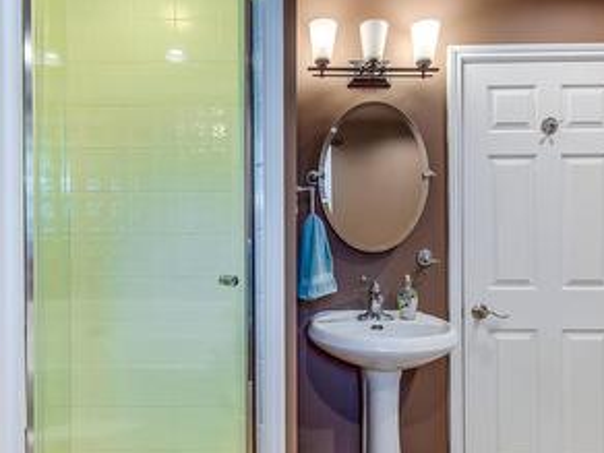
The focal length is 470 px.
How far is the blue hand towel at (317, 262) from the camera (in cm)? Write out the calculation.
Opposite edges: (315, 212), (314, 300)
Actual size ≈ 38.3 cm
Apparent size = √((315 - 314)² + (300 - 212)²) = 88 px
Depth = focal length · actual size / apparent size = 470 · 38.3 / 88 = 204.6 cm
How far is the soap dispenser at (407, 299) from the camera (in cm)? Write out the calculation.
Opposite edges: (407, 273), (407, 319)
Actual size ≈ 20.6 cm
Apparent size = 319 - 273 = 46 px
Depth = focal length · actual size / apparent size = 470 · 20.6 / 46 = 210.5 cm
